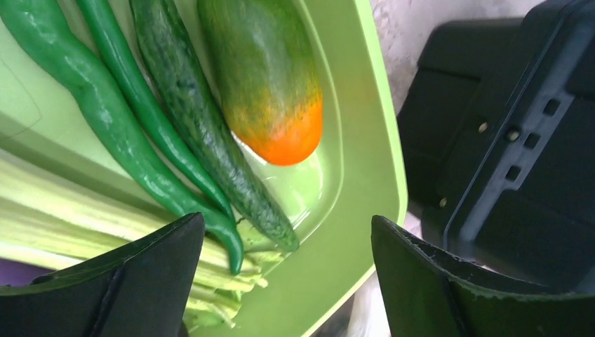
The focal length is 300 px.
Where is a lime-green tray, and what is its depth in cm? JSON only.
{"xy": [344, 186], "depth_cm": 27.9}
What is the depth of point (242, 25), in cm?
15.5
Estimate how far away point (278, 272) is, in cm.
27.9
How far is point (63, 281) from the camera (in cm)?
6.8
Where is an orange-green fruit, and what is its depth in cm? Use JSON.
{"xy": [255, 33], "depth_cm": 15.6}
